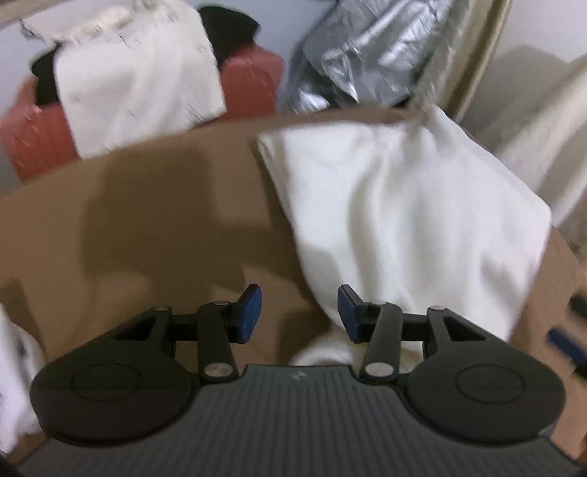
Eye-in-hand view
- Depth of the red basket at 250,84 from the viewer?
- 14.0 in or so.
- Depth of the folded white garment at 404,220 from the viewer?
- 8.0 in or so.
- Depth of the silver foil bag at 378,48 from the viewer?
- 24.5 in or so.
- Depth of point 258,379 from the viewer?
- 2.3 in or so.
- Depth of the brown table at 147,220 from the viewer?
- 8.3 in or so.
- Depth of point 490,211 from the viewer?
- 8.5 in or so.
